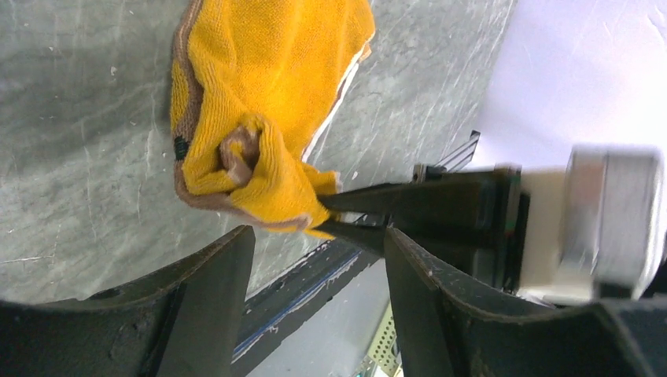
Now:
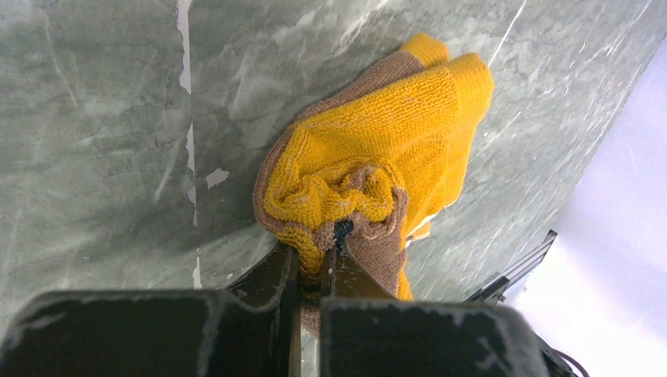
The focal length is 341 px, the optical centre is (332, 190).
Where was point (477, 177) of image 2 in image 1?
[406, 40]
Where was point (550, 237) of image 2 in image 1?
[474, 137]
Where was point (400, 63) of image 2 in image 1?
out of view
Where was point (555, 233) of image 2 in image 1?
[478, 133]
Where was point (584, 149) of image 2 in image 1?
[489, 42]
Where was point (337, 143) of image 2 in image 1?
out of view
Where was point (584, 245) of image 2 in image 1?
[501, 137]
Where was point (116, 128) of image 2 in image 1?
out of view
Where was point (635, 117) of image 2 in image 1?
[526, 17]
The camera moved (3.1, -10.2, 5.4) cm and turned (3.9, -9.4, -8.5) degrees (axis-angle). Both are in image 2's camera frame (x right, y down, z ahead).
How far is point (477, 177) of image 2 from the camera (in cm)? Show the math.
In image 1: (406, 40)
Lens distortion: small
With the camera's turn undone = (406, 40) rotated by (-3.9, 9.4, 8.5) degrees = (485, 76)
Disparity in y = 76 − 177 = -101 px
Pixels from centre = 76 − 190 = -114 px
Depth = (focal length × move down − pixels from centre × move ahead) ÷ disparity = (341 × (-10.2) − (-114) × 5.4) ÷ (-101) = (-3478.2 − (-615.6)) ÷ (-101) = -2862.6 ÷ (-101) = 28.3 cm
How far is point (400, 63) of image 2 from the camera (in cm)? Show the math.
In image 1: out of view, so can't triangulate
Depth by eye ≈ 14.3 cm
